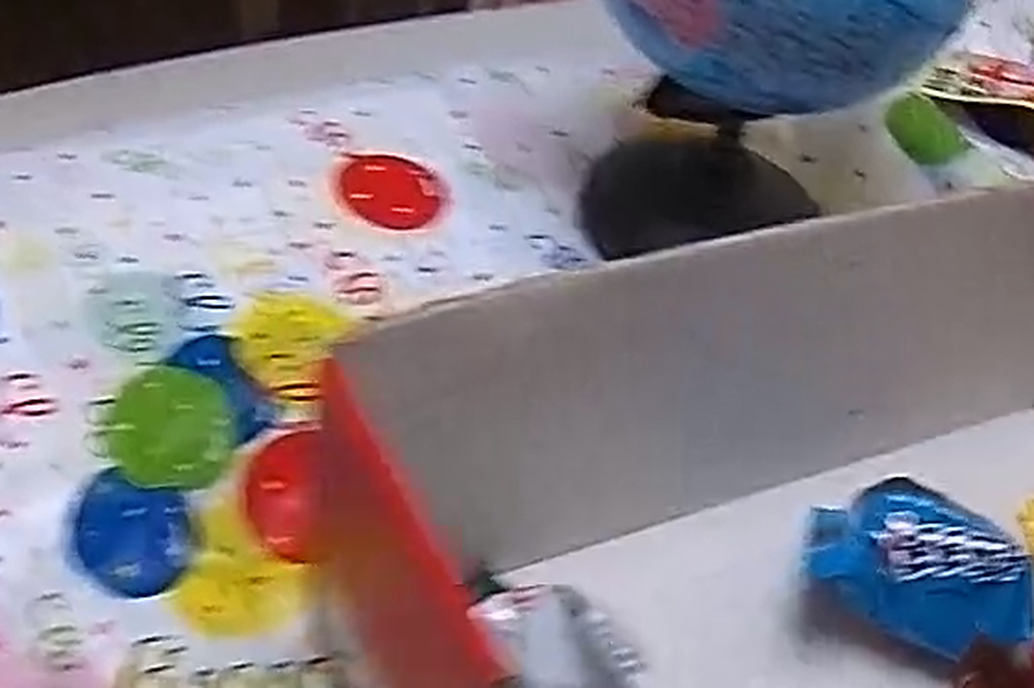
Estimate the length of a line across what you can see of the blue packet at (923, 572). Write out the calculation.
Actual span ≈ 4.2 cm
Edges: (891, 634), (958, 506)
Apparent span = √((958 - 891)² + (634 - 506)²) = 144 px
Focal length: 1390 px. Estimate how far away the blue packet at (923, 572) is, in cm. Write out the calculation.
Distance = focal length · actual span / apparent span = 1390 · 4.2 / 144 = 40.5 cm
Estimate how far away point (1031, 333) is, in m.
0.450
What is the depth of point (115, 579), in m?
0.387
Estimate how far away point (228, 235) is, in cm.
48.9
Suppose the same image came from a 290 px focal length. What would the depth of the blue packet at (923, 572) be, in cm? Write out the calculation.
Distance = focal length · actual span / apparent span = 290 · 4.2 / 144 = 8.5 cm
